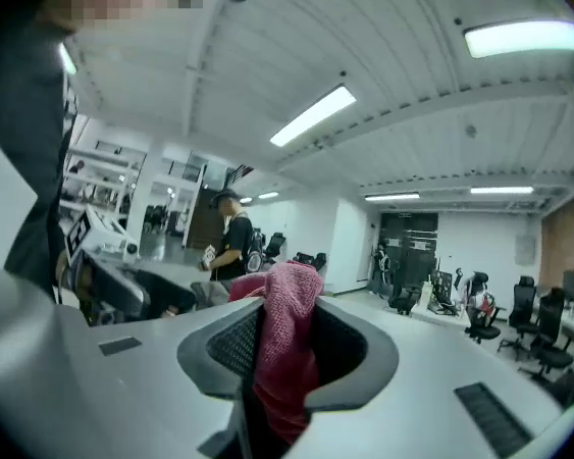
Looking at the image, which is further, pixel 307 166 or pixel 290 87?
pixel 307 166

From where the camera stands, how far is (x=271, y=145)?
9.094 feet

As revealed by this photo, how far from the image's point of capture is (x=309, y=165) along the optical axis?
10.980 feet

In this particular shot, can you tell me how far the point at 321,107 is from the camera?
120.8 cm

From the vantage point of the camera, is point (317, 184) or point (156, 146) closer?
point (156, 146)

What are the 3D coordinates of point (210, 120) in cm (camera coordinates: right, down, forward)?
(-134.4, -187.4, 217.6)

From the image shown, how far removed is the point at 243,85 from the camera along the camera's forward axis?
4.668 feet

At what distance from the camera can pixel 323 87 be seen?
4.314ft

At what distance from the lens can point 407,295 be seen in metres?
2.408

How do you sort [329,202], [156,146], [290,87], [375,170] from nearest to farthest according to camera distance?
[290,87]
[156,146]
[375,170]
[329,202]

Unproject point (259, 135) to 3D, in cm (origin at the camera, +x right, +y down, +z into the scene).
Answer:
(-50.4, -169.6, 248.5)

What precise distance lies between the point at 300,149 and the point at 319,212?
1.707 m

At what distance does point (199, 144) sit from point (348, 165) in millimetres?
3092

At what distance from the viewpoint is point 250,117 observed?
6.721 ft

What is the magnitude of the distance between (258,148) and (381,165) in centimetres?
255.3

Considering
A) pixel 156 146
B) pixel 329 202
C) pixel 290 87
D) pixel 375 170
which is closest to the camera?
pixel 290 87

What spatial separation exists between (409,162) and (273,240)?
409.8 cm

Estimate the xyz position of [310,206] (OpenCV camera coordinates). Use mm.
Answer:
(644, -630, 4176)

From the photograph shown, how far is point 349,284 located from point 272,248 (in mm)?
2462

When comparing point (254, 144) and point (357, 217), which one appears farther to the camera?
point (357, 217)

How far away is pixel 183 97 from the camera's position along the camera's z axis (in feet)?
5.259

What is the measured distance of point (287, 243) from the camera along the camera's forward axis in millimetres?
4682

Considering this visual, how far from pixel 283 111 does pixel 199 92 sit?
125.1 centimetres
